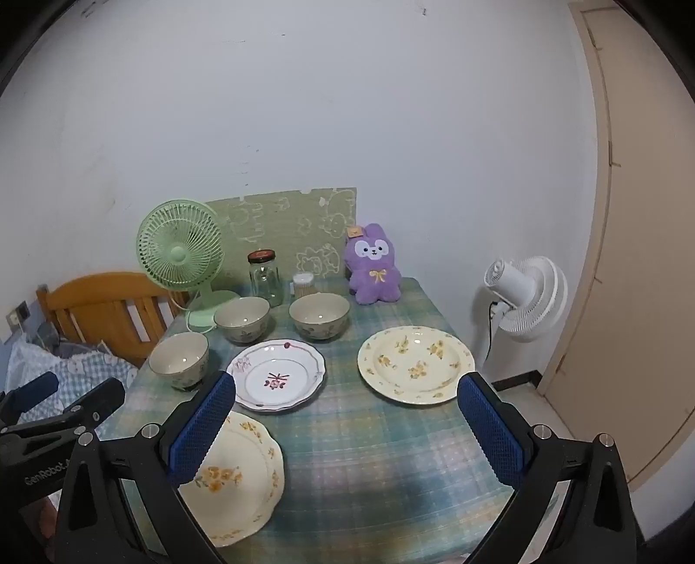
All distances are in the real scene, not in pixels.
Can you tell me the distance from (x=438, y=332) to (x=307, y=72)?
0.728 meters

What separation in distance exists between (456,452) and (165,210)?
668mm

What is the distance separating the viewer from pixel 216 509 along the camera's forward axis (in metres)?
0.222

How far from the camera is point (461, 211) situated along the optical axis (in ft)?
2.448

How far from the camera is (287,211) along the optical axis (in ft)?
2.303

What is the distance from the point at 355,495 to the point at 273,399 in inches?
8.12

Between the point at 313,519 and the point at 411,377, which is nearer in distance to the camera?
the point at 313,519

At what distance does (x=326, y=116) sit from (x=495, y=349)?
112.8 centimetres

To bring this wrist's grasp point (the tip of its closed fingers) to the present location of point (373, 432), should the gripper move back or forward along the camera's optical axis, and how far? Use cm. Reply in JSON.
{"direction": "forward", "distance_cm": 22.0}

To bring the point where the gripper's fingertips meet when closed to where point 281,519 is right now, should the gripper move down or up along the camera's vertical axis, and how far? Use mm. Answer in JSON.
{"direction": "down", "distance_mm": 227}

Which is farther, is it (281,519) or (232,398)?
(281,519)

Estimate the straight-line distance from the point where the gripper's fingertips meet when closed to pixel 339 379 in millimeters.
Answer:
338

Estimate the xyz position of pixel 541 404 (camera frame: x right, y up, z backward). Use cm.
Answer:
(105.7, -57.8, -108.0)

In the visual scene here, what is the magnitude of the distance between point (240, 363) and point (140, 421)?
0.231 m

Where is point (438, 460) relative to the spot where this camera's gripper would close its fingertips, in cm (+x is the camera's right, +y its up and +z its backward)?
(12.3, -18.3, -16.7)

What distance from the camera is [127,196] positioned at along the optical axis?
589 millimetres

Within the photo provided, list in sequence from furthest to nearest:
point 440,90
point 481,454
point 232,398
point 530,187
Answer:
point 530,187 → point 440,90 → point 481,454 → point 232,398

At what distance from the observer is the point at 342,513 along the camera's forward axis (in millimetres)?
240

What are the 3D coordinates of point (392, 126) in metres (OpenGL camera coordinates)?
(0.128, 0.468, -0.614)

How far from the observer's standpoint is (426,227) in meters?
0.761

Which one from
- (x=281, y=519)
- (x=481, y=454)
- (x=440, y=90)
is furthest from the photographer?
(x=440, y=90)

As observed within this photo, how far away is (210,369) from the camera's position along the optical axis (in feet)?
1.539

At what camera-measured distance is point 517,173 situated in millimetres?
694

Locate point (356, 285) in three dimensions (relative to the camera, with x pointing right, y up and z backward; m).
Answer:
(0.027, 0.030, -0.680)

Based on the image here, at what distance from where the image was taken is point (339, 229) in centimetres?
74.1

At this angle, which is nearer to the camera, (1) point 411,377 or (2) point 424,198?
(1) point 411,377

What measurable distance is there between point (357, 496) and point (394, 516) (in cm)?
5.4
